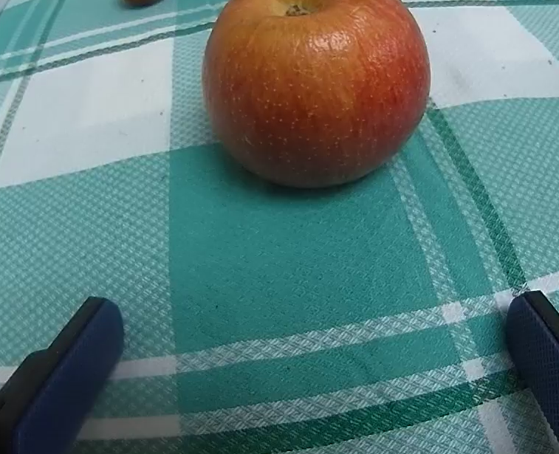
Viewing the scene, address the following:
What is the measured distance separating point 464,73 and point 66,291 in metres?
0.163

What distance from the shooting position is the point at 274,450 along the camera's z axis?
94 mm

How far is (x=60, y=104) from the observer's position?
0.572ft

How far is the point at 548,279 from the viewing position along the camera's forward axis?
0.110 meters

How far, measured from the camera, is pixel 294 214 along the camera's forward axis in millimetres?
131

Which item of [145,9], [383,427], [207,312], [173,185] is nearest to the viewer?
[383,427]

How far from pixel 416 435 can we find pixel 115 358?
2.89 inches

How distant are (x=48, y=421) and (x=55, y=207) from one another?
0.086 meters

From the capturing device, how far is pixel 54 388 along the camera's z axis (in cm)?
7.8

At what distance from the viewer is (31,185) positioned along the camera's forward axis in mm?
149

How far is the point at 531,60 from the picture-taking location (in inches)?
6.59

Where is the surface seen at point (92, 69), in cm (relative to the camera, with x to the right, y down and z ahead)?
(-8.6, -6.9, 18.7)

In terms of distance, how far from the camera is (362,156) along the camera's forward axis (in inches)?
4.51

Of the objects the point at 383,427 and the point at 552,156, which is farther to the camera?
the point at 552,156

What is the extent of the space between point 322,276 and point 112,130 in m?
0.098

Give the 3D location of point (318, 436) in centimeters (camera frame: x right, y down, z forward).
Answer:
(0.8, 4.7, 9.5)

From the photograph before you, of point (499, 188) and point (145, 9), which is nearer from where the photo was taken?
point (499, 188)

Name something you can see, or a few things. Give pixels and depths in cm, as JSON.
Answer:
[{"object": "big red apple", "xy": [317, 72], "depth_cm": 9.9}]
